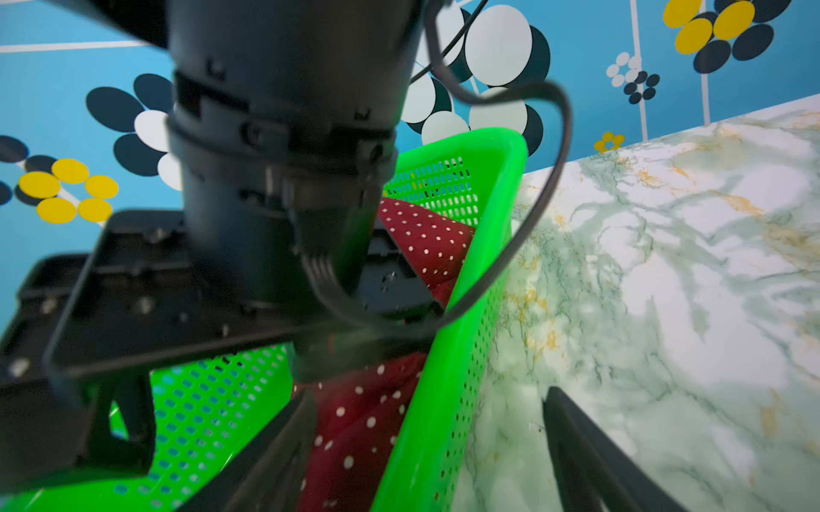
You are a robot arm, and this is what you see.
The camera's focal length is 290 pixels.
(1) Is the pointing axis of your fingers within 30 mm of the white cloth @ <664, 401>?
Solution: I'd need a view that shows the white cloth, and this one doesn't.
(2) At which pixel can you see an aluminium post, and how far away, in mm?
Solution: I can't see the aluminium post here.
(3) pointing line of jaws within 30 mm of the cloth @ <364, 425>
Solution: no
